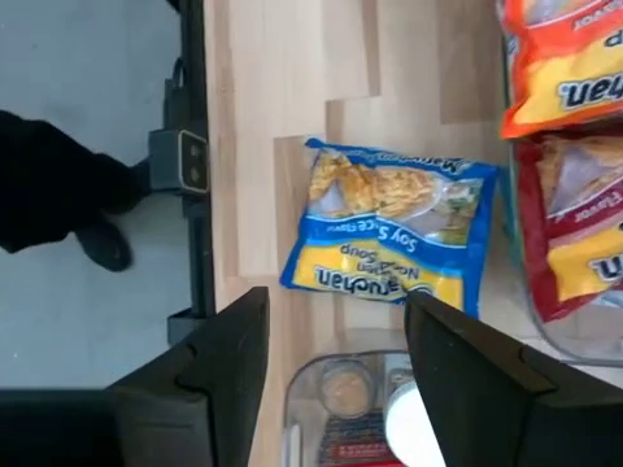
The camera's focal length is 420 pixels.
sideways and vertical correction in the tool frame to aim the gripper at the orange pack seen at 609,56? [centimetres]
right by 13.0 cm, up by 6.5 cm

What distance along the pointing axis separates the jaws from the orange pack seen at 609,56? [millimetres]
111 mm

